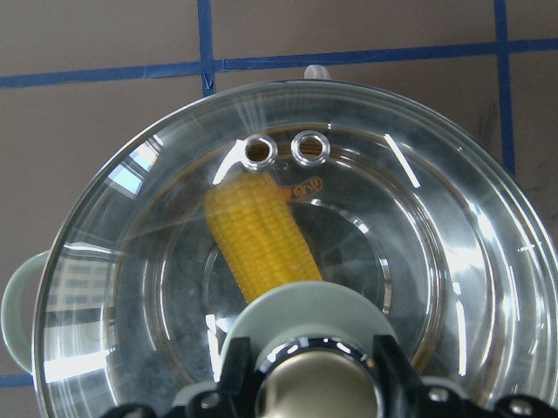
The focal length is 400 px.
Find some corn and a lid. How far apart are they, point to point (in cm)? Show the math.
Corn: at (258, 237), depth ≈ 23.7 cm
Lid: at (411, 219), depth ≈ 25.1 cm
Difference across the image ≈ 9.5 cm
Depth difference = 25.1 - 23.7 = 1.4 cm
Straight-line distance = sqrt(difference across the image^2 + depth difference^2) = sqrt(9.5^2 + 1.4^2) = 9.6 cm
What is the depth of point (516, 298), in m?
0.208
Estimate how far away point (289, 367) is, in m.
0.137
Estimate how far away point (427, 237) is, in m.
0.249
